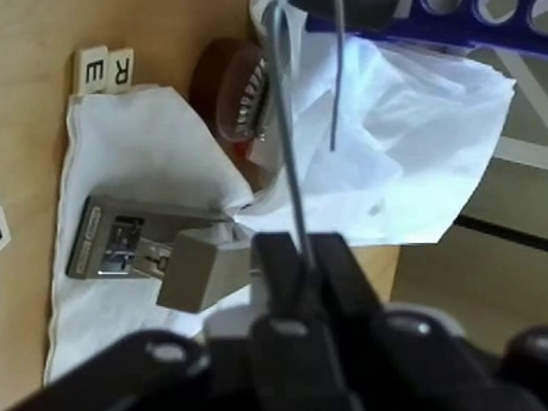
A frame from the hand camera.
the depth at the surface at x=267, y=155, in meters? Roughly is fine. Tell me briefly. The distance from the camera to the surface at x=267, y=155 is 0.49 meters.
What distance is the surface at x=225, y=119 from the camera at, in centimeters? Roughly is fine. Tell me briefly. Along the camera's viewing axis, the surface at x=225, y=119 is 44 centimeters out.
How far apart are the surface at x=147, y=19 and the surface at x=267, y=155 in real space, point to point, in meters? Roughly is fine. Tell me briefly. distance from the surface at x=147, y=19 to the surface at x=267, y=155 is roughly 0.13 meters
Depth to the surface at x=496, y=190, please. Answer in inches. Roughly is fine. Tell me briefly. The depth of the surface at x=496, y=190 is 61 inches.
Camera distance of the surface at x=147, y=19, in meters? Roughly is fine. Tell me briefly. The camera is separated from the surface at x=147, y=19 by 0.38 meters.
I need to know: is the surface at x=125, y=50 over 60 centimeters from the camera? no
